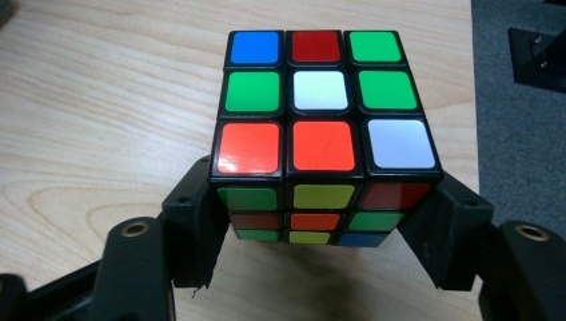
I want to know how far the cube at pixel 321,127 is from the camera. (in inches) It's roughly 2.8 in from the lens.
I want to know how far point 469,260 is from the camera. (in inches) It's roughly 2.7 in from the lens.
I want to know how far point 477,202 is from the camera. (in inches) It's roughly 2.5 in from the lens.
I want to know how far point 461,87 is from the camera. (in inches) It's roughly 6.7 in from the lens.
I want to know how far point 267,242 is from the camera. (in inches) It's roughly 4.9 in from the lens.
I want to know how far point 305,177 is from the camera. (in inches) It's roughly 2.6 in from the lens.
